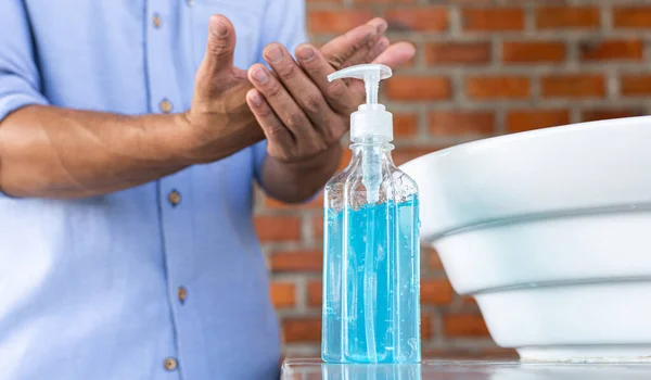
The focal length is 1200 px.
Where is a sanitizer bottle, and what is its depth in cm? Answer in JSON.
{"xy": [371, 244], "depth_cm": 81.6}
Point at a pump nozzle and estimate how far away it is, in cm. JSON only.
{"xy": [369, 124], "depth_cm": 82.0}
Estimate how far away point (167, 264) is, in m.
1.14
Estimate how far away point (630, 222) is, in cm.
78.8
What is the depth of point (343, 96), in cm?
101.8
